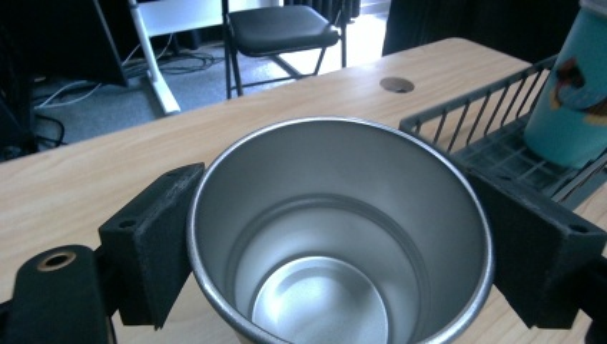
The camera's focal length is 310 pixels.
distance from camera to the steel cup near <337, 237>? 0.129 meters
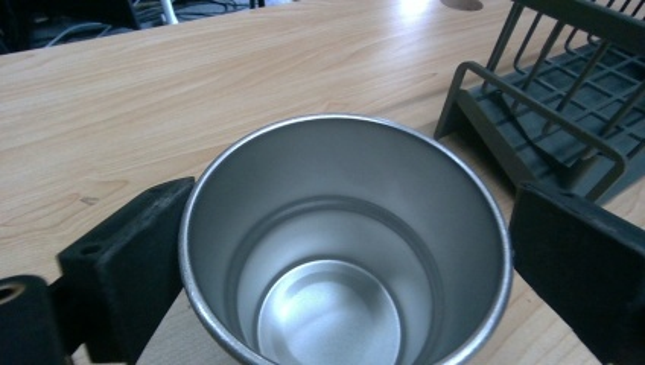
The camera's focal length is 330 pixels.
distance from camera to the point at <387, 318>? 0.124 meters
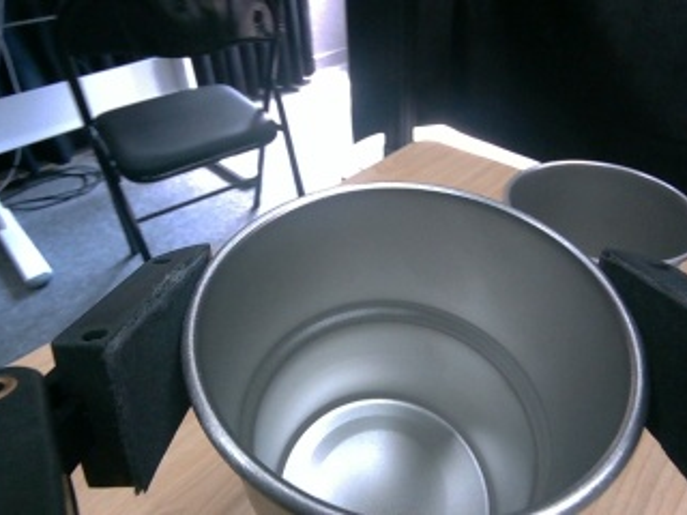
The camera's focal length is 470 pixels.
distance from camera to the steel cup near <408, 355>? 0.128 meters
